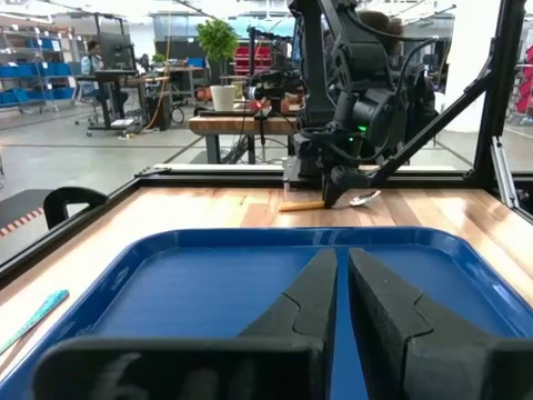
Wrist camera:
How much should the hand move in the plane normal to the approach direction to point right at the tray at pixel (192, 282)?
left 0.154 meters, down 0.180 meters
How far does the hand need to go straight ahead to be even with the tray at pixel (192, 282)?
~0.272 meters
